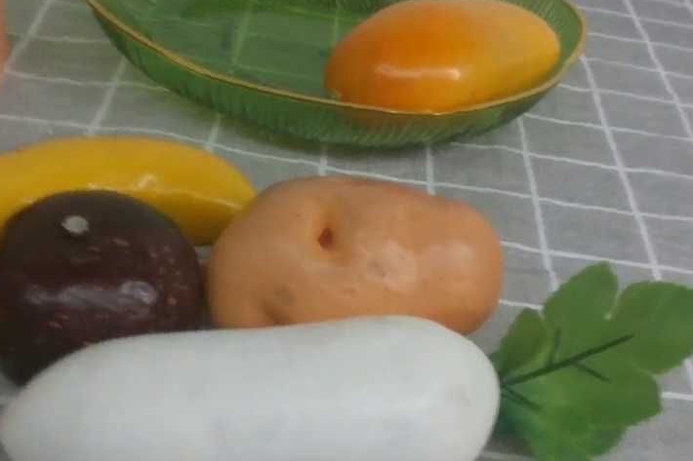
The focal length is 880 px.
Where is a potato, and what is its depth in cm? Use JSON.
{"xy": [343, 249], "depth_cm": 25.4}
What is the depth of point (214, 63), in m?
0.439
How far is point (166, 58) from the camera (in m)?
0.369
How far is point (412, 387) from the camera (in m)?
0.220
